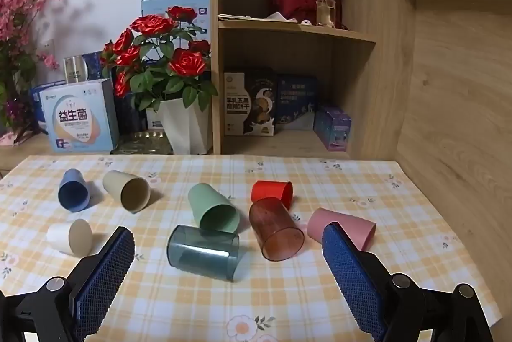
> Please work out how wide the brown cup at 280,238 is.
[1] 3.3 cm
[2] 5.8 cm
2
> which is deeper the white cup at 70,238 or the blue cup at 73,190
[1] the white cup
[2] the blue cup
2
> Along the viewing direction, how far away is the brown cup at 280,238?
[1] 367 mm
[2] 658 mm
1
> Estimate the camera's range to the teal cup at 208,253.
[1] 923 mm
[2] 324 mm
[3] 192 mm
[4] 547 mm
2
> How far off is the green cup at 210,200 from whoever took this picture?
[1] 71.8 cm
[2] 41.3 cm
2
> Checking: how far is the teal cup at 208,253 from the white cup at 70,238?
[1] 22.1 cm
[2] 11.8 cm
1
